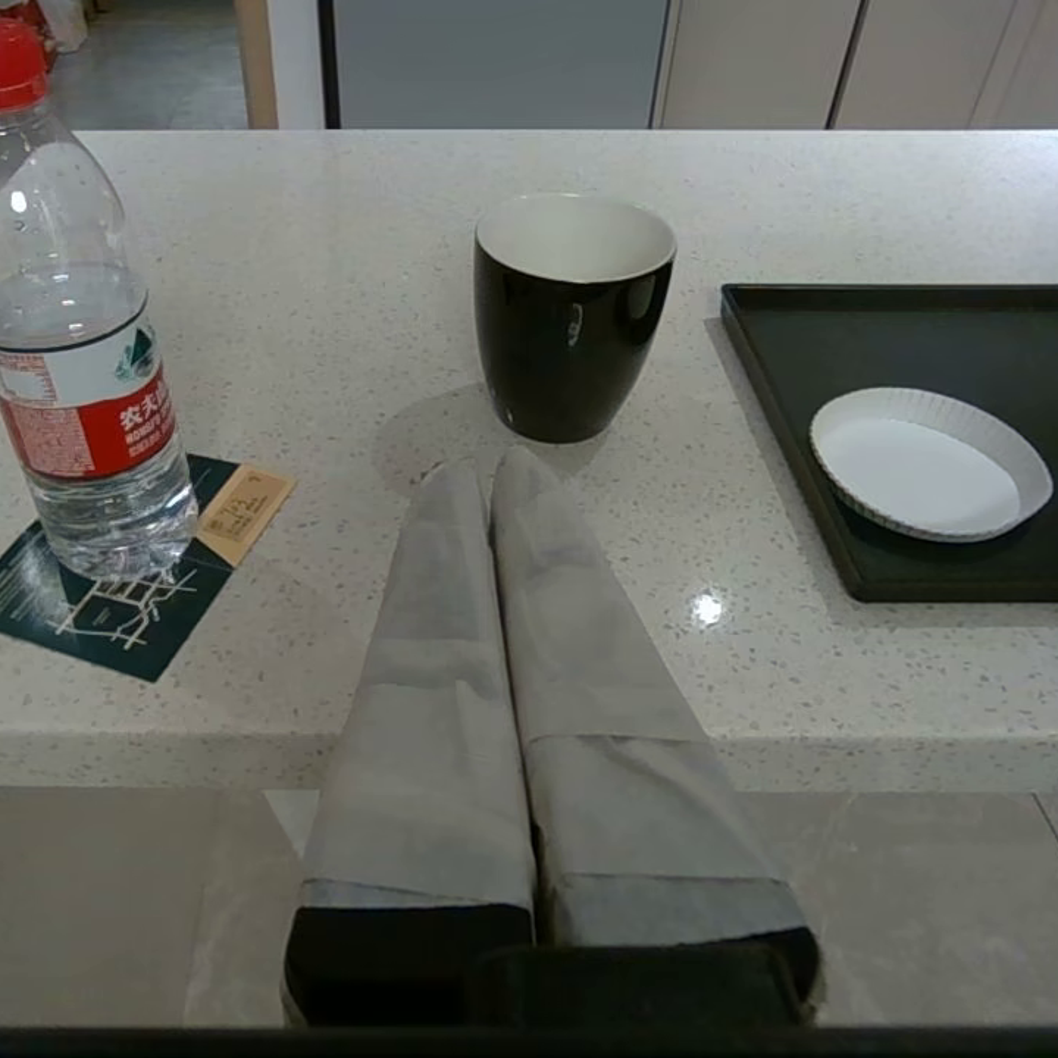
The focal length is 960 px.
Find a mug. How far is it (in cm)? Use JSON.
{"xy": [576, 254], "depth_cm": 48.1}
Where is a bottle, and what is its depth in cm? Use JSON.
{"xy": [47, 284], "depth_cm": 31.6}
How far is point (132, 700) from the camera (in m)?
0.367
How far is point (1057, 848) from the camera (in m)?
1.216
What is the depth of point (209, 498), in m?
0.449
